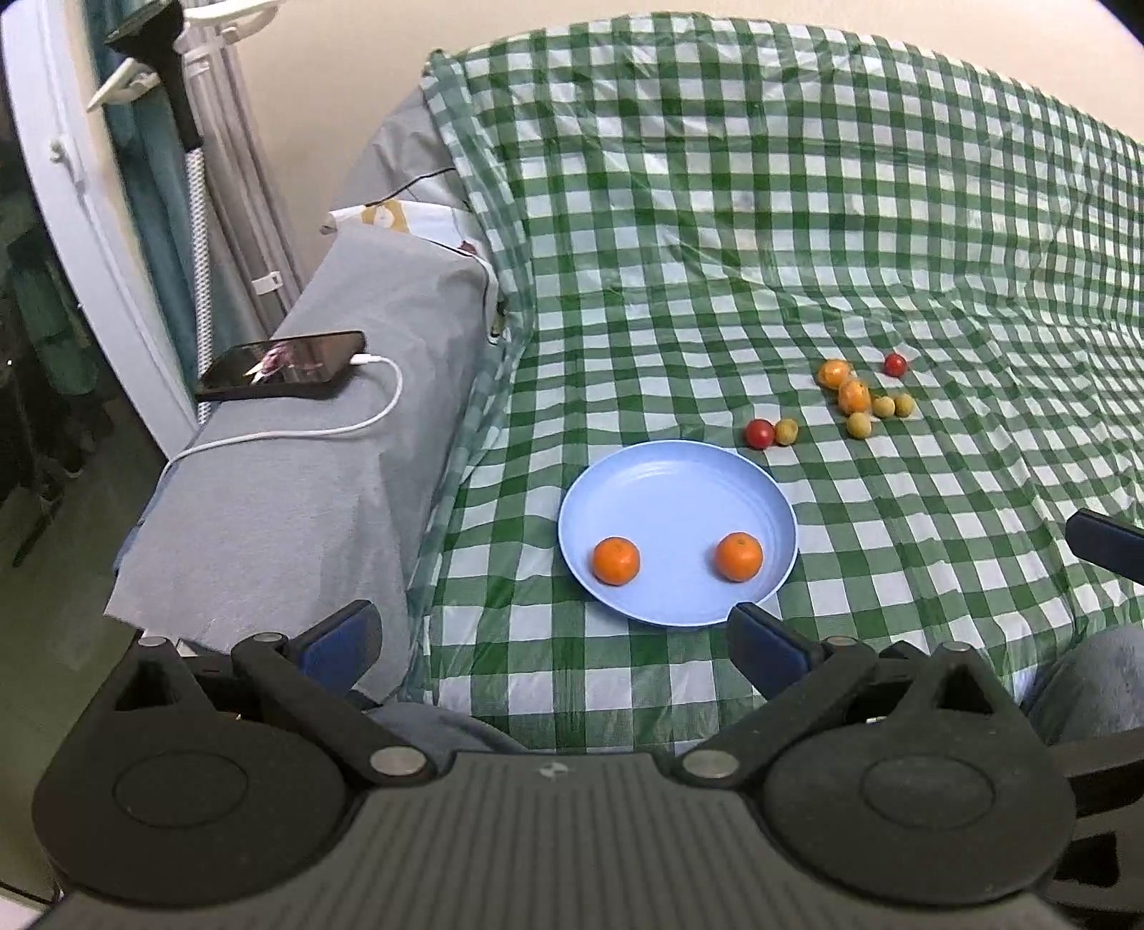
If the hand sits mid-frame, which side of it, left or right, has less room to spare because of the phone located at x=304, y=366?

left

Placing a thin print of this photo face down on a lightbox and looking down through the paper, which side would the phone appear on: right or left?

right

